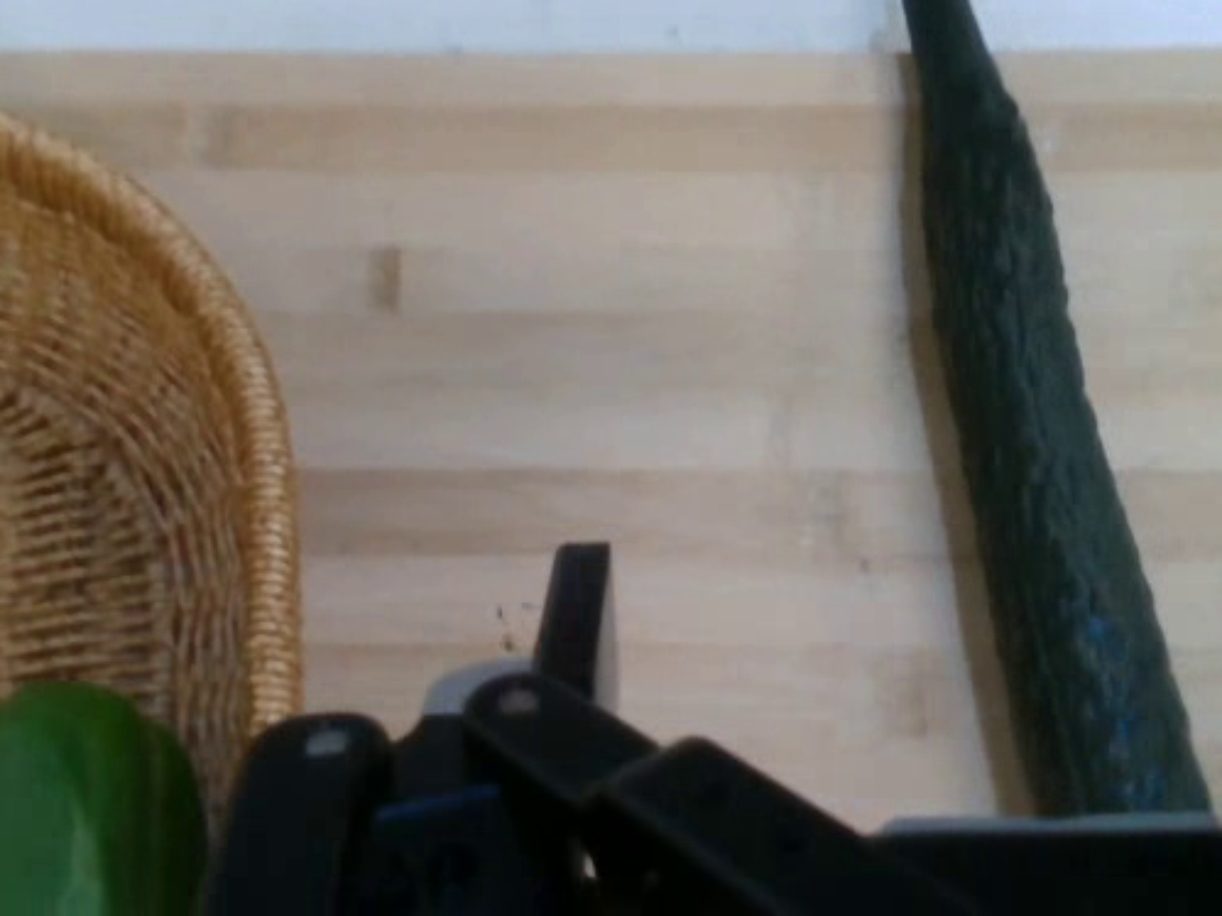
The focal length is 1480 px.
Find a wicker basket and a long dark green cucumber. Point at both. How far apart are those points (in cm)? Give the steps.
Wicker basket: at (72, 451), depth ≈ 40.1 cm
Long dark green cucumber: at (1024, 427), depth ≈ 38.6 cm
Difference in the image plane ≈ 25.3 cm
Depth difference = 40.1 − 38.6 = 1.5 cm
Total distance = √(difference in the image plane² + depth difference²) = √(25.3² + 1.5²) = 25.3 cm
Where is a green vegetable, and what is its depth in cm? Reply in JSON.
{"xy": [35, 804], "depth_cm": 30.2}
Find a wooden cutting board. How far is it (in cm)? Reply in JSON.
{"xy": [611, 307], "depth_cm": 43.3}
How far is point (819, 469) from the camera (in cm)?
40.8
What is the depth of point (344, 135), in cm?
46.2
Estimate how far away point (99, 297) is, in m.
0.40
